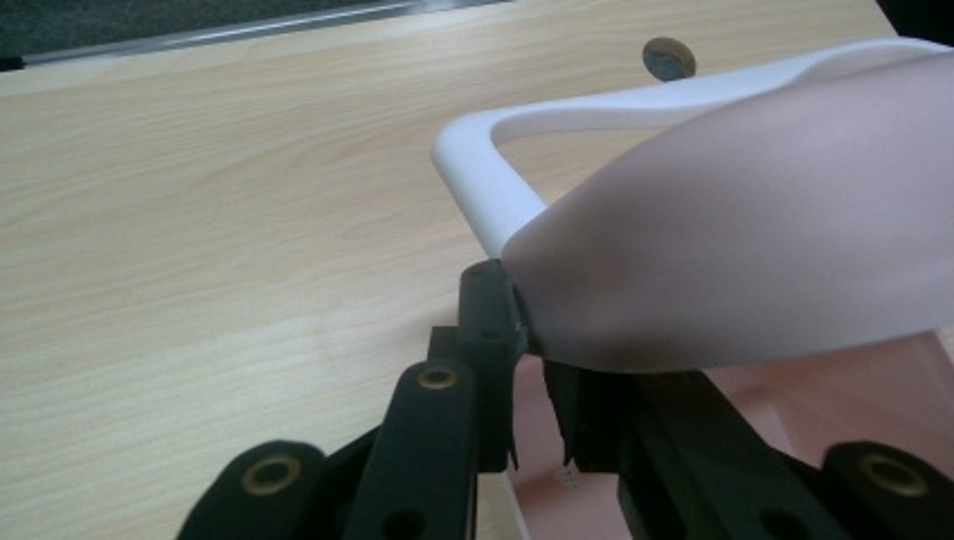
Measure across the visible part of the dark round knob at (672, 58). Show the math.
Physical span ~ 4.5 cm
Edge pixels: (644, 58), (694, 58)
Span in the image = 694 - 644 = 50 px
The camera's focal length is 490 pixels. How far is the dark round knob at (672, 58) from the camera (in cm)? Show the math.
Depth = focal length * physical span / span in the image = 490 * 4.5 / 50 = 44.1 cm
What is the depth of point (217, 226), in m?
0.322
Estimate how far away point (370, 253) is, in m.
0.332
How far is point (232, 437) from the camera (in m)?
0.287
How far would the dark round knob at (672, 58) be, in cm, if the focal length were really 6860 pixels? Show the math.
Depth = focal length * physical span / span in the image = 6860 * 4.5 / 50 = 617.4 cm
